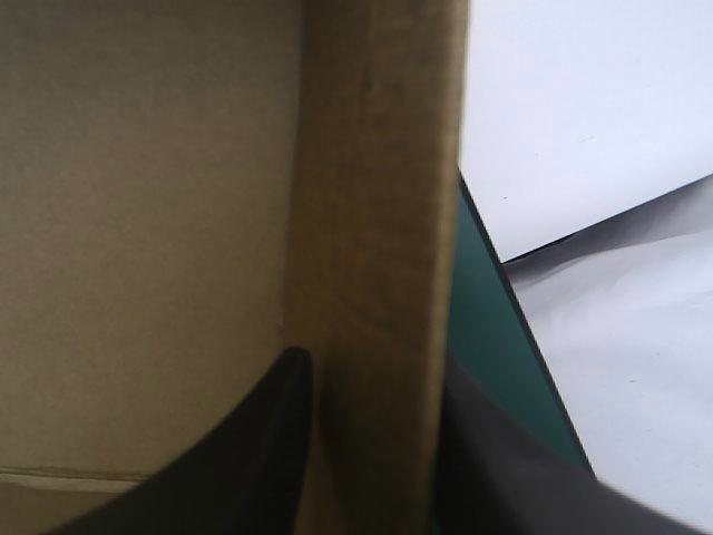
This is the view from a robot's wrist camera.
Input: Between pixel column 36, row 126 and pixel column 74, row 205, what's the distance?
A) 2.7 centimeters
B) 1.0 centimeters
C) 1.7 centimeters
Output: A
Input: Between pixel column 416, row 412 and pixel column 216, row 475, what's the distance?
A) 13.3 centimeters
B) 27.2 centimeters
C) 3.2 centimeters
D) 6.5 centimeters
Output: C
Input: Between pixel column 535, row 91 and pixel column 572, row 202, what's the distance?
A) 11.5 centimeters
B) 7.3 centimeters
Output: B
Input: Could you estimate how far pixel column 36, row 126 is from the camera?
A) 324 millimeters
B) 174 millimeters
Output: B
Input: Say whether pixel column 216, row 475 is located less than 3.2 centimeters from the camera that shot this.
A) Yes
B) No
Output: B
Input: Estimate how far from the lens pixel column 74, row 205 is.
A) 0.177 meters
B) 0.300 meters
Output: A
